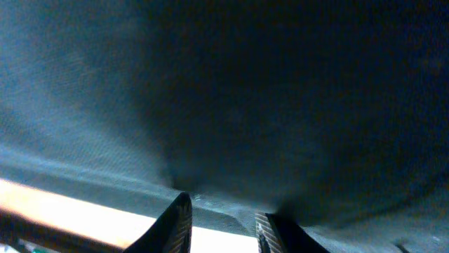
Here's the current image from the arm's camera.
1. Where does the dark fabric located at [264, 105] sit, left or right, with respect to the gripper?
right
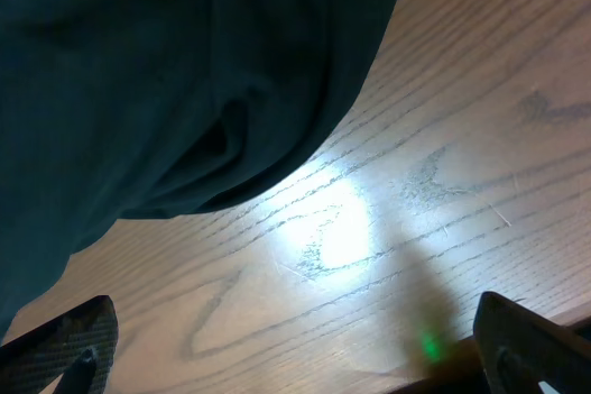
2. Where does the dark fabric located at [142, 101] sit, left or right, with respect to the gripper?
left
